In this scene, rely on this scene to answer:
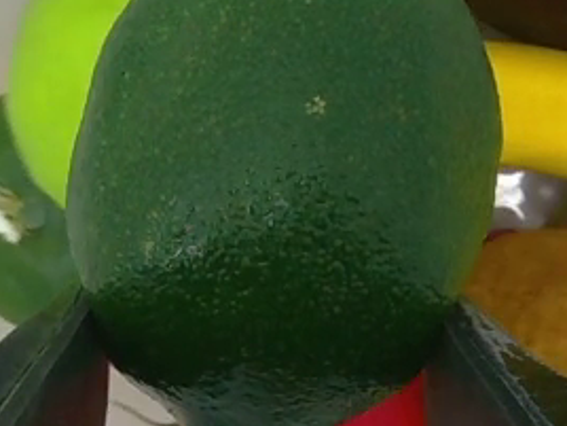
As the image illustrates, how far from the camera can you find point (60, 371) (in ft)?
0.35

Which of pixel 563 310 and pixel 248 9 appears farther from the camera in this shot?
pixel 563 310

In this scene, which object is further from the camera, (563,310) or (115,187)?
(563,310)

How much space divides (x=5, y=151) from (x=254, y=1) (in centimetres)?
14.0

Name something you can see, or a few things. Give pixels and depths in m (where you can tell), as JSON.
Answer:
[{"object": "dark green fruit", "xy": [284, 162], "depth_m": 0.114}, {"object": "light green apple", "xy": [81, 47]}]

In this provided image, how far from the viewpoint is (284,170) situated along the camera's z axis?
0.374 feet

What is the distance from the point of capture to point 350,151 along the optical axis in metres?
0.12

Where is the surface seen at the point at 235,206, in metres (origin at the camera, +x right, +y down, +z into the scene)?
(-0.006, -0.001, 0.115)

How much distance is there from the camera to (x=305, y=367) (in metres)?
0.12

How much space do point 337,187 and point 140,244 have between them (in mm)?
27

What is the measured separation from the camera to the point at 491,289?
0.20 m

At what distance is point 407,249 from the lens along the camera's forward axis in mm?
121

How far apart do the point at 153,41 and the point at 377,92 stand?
3.1cm

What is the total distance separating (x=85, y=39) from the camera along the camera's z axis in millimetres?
196

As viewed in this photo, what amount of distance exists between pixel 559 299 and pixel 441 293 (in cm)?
8.1

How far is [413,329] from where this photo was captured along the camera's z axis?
12.6 centimetres

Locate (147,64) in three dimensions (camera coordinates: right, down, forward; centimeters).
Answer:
(-1.8, -2.0, 12.2)
